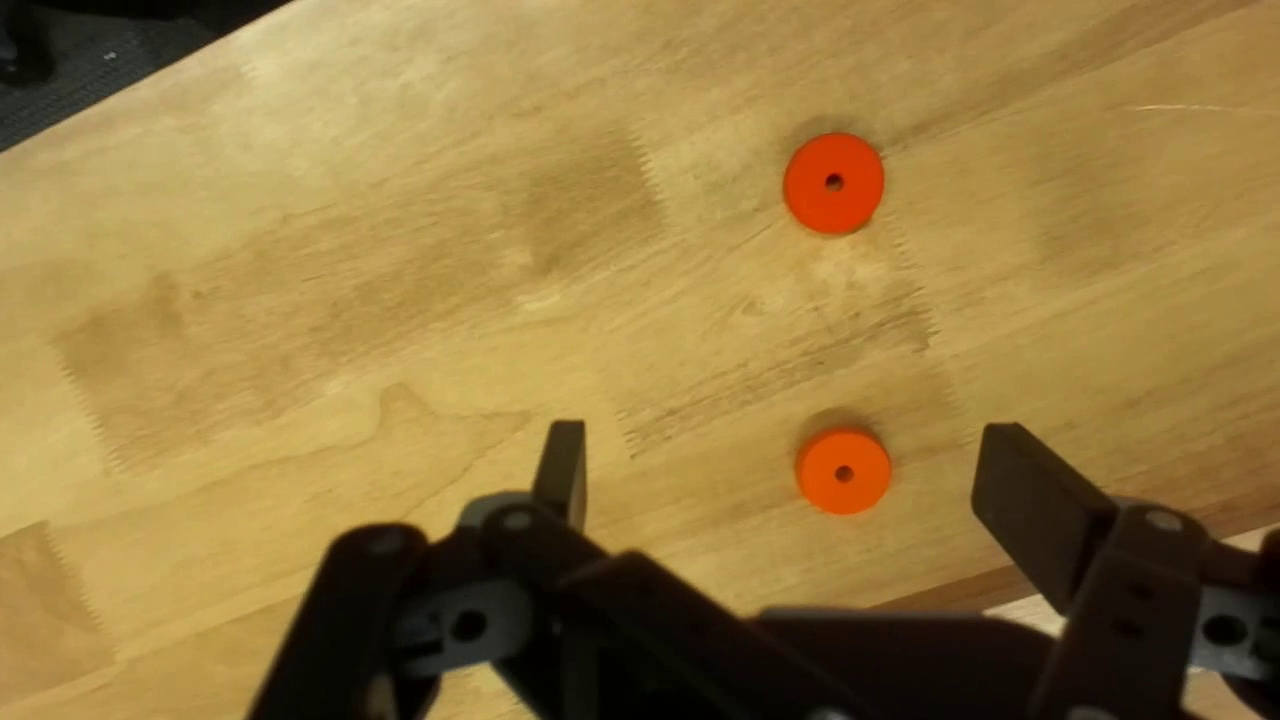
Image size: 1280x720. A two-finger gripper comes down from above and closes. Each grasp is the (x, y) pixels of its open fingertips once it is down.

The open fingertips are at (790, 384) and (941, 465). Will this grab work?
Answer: No

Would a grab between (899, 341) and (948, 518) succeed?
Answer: No

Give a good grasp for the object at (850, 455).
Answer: [[776, 497], [905, 432]]

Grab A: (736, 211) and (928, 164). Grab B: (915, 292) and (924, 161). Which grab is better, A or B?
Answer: A

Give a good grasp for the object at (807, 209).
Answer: [[809, 110], [850, 258]]

